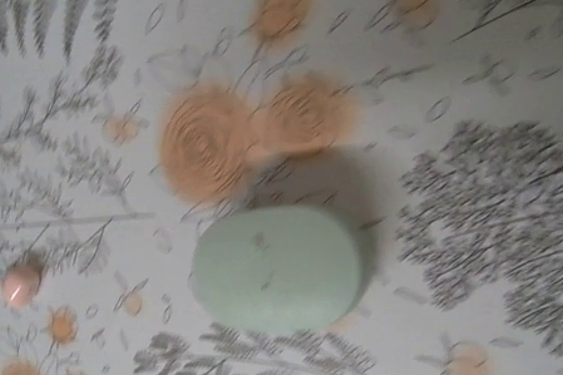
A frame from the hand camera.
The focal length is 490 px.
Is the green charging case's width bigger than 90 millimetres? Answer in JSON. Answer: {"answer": false}
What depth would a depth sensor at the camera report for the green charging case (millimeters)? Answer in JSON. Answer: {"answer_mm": 154}
